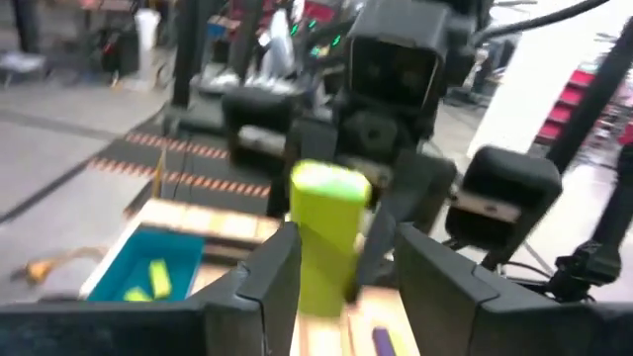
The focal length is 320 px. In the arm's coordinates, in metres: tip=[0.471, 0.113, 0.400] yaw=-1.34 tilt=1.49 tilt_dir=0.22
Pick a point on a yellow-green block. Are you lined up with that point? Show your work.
Yellow-green block: at (330, 189)
Going straight down, the gripper lands at: (348, 236)
Offset right in the image ~ -0.010 m
Offset up in the image ~ 0.003 m
Image right, in the arm's axes = (cos(yaw), sin(yaw)) = (cos(-1.34), sin(-1.34)) = (0.229, -0.973)
Image up, in the arm's axes = (-sin(yaw), cos(yaw)) = (0.973, 0.229)
Move = offset right * image right + offset up * image up = -0.010 * (0.229, -0.973) + 0.003 * (0.973, 0.229) = (0.001, 0.010) m
Goal = tip + move = (0.471, 0.113) + (0.001, 0.010) = (0.472, 0.123) m
Distance to move = sqrt(0.001**2 + 0.010**2) = 0.010 m
Lined up (within 0.02 m)? 0.010 < 0.02, so yes
